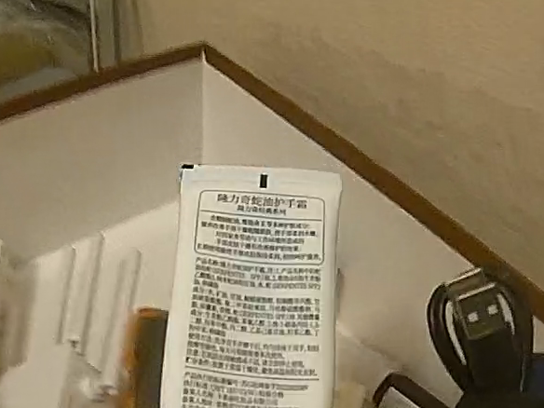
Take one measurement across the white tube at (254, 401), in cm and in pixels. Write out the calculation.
Actual size ≈ 4.0 cm
Edges: (161, 397), (332, 406)
Apparent size = sqrt((332 - 161)^2 + (406 - 397)^2) = 171 px
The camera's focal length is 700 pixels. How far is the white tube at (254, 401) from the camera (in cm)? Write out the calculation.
Depth = focal length * actual size / apparent size = 700 * 4.0 / 171 = 16.4 cm
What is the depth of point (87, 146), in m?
0.410
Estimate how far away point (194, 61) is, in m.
0.418
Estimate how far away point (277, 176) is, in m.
0.187
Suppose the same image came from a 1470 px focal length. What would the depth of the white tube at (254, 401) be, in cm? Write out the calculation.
Depth = focal length * actual size / apparent size = 1470 * 4.0 / 171 = 34.4 cm
